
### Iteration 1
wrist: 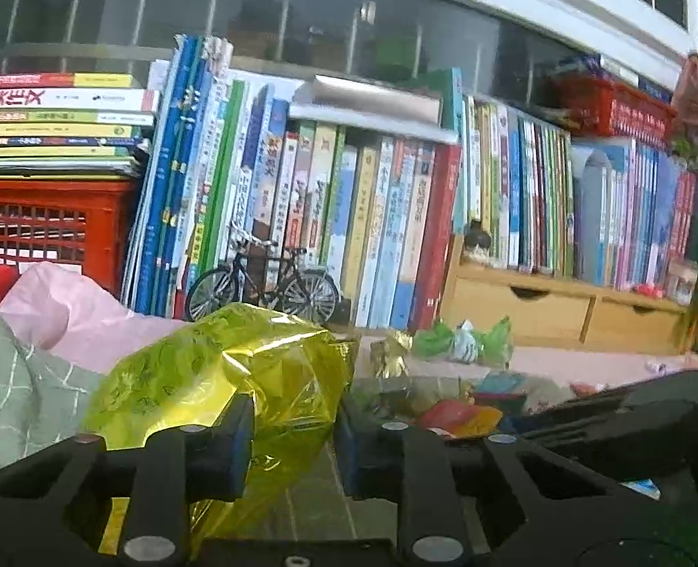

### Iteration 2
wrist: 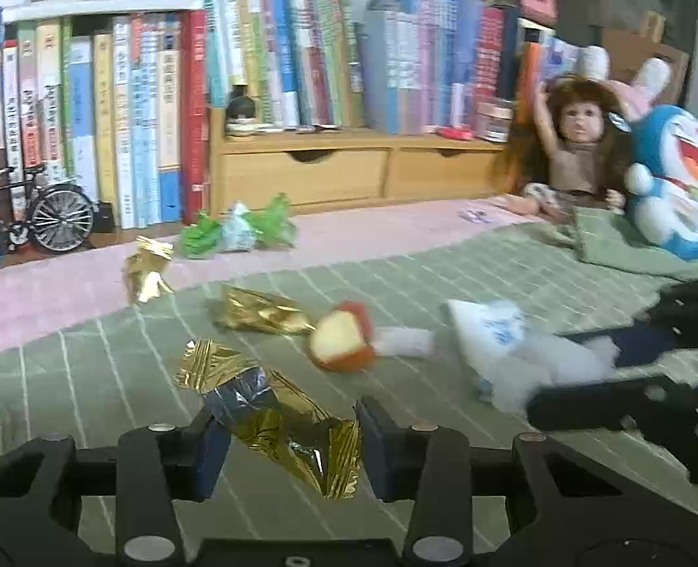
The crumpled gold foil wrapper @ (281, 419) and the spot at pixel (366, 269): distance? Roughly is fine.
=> roughly 33 cm
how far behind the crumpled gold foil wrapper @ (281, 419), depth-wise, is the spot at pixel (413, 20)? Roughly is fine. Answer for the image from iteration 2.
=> roughly 46 cm
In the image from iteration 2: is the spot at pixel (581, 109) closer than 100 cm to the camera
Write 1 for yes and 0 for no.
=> 1
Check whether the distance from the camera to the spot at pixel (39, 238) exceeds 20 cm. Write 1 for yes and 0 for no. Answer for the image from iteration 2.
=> 1
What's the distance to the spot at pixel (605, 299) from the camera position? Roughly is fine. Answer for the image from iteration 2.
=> roughly 47 cm
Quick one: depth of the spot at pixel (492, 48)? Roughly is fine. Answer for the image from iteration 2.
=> roughly 71 cm
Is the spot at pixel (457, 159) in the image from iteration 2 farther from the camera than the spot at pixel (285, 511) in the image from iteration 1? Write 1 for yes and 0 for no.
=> 1
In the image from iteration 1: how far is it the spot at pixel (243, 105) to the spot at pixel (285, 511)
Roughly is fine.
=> roughly 40 cm
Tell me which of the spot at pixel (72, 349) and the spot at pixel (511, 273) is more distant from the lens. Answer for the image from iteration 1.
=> the spot at pixel (511, 273)
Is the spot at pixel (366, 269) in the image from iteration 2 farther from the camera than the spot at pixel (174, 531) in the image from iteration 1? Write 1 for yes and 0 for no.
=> 1
